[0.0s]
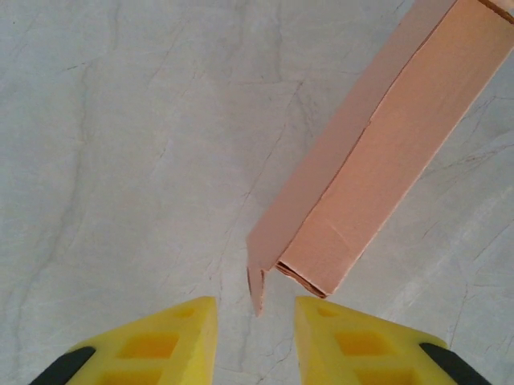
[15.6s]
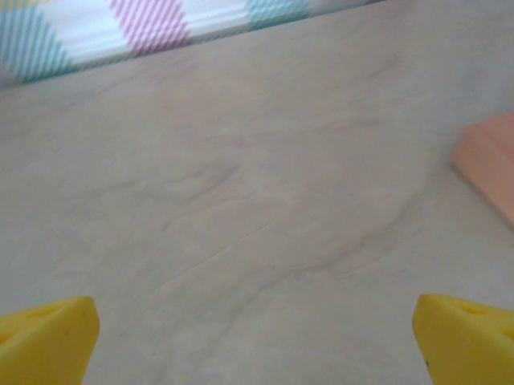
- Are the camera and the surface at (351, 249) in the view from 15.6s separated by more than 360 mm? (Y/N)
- N
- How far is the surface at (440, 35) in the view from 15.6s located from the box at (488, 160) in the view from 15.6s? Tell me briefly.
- approx 221 mm
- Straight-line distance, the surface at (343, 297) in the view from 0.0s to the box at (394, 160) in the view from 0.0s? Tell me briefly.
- Best guess: 140 mm.
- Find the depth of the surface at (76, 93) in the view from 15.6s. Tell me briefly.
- It's roughly 409 mm from the lens.
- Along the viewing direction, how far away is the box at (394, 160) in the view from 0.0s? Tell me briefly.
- Close to 138 mm.
